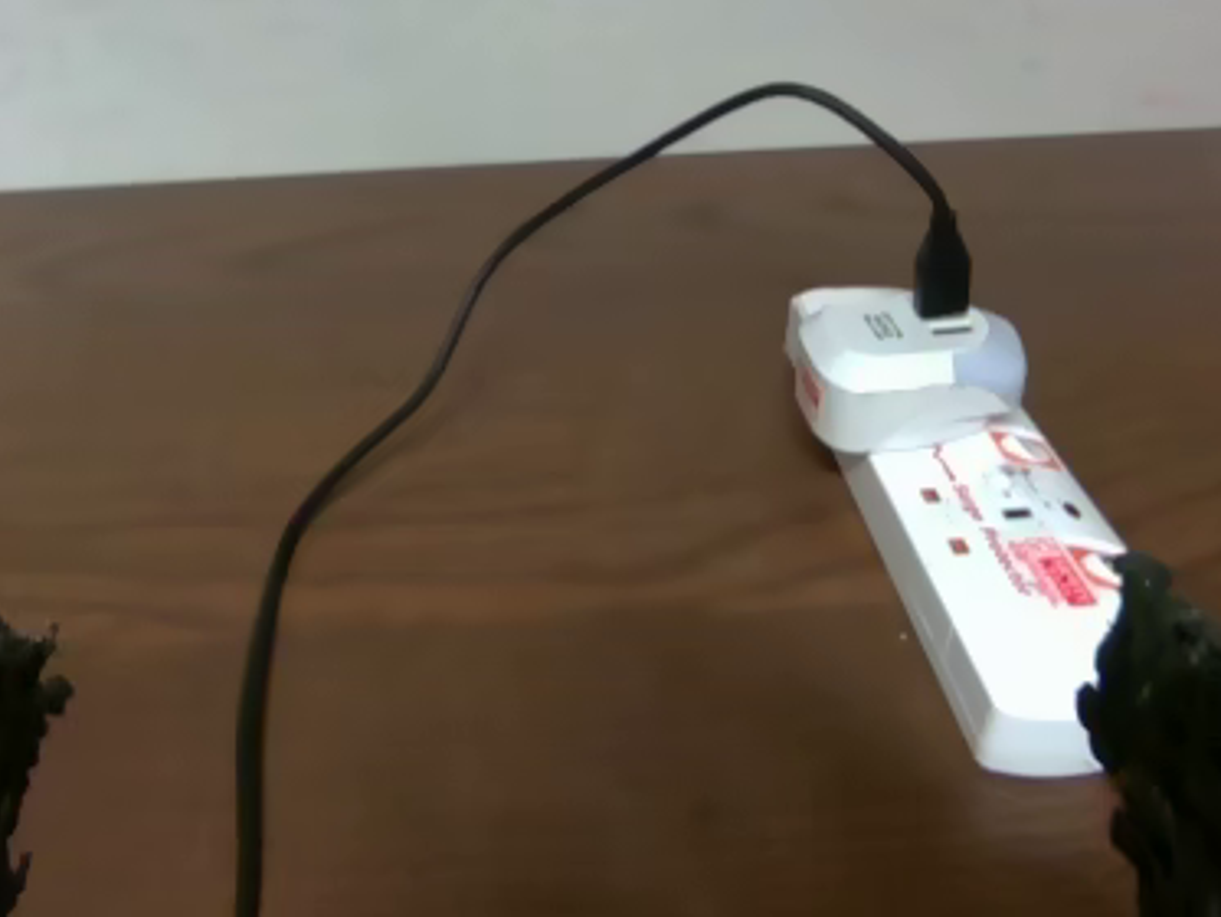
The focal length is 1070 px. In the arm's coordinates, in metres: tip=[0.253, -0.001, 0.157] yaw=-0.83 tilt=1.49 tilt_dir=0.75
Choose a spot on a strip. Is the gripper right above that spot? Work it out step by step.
Strip: pixel (980, 542)
Where the gripper would land: below the image
Gap right in the image ≈ 0.119 m
Gap up in the image ≈ 0.173 m
Image right, in the arm's axes = (cos(yaw), sin(yaw)) = (cos(-0.83), sin(-0.83)) = (0.675, -0.738)
Image up, in the arm's axes = (-sin(yaw), cos(yaw)) = (0.738, 0.675)
Move = gap right × image right + gap up × image up = 0.119 × (0.675, -0.738) + 0.173 × (0.738, 0.675) = (0.208, 0.029) m
Goal = tip + move = (0.253, -0.001) + (0.208, 0.029) = (0.461, 0.028) m
Distance to move = √(0.208² + 0.029²) = 0.210 m
Lined up (within 0.02 m)? 0.210 ≥ 0.02, so no
